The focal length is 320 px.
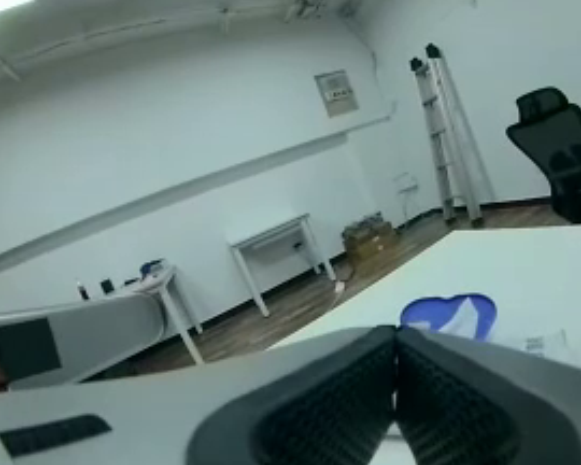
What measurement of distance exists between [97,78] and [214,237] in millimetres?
1971

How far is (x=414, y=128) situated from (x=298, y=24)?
188.8 centimetres

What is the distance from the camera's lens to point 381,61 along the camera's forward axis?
346.0 cm

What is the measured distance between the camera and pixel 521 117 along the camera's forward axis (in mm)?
1376

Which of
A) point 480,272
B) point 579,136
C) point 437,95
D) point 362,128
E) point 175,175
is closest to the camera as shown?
point 480,272

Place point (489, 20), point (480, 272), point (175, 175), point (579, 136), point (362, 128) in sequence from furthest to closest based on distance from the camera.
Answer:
point (362, 128), point (175, 175), point (489, 20), point (579, 136), point (480, 272)

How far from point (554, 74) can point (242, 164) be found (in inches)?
119.09

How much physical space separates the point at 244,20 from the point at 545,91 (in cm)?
325.5

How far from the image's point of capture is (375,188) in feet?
12.297

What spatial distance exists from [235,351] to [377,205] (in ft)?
7.332

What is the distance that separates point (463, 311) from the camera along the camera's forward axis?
0.971ft

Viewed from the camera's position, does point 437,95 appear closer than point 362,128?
Yes

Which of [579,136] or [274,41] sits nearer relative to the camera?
[579,136]

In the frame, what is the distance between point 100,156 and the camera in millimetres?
3090

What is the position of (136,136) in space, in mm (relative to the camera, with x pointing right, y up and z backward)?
(-1538, 871, -3153)

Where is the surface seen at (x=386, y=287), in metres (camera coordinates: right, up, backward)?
(0.169, -0.104, -0.581)

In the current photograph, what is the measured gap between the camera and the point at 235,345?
8.810 ft

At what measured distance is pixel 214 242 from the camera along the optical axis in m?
3.403

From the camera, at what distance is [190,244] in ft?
11.015

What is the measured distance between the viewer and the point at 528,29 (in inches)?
66.81

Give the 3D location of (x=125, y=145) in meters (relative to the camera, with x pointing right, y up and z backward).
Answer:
(-1.632, 0.780, -3.139)

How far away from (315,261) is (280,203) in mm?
735

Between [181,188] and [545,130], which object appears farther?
[181,188]
